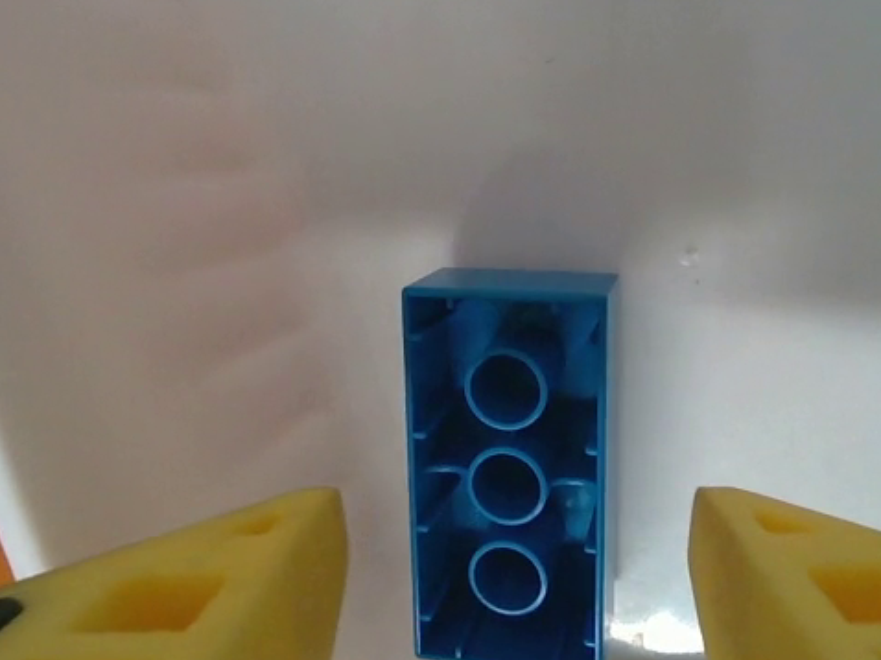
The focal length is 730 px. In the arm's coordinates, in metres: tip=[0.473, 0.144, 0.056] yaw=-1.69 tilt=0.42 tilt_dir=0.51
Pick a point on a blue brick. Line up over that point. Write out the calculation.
Blue brick: at (509, 491)
Going straight down, the gripper lands at: (549, 461)
Gap right in the image ≈ -0.007 m
Gap up in the image ≈ -0.007 m
Image right, in the arm's axes = (cos(yaw), sin(yaw)) = (cos(-1.69), sin(-1.69)) = (-0.119, -0.993)
Image up, in the arm's axes = (-sin(yaw), cos(yaw)) = (0.993, -0.119)
Move = gap right × image right + gap up × image up = -0.007 × (-0.119, -0.993) + (-0.007) × (0.993, -0.119) = (-0.006, 0.008) m
New position = tip + move = (0.473, 0.144) + (-0.006, 0.008) = (0.467, 0.152) m
Length of the move = √((-0.006)² + 0.008²) = 0.010 m
Lined up already (within 0.02 m)? 0.010 < 0.02, so yes
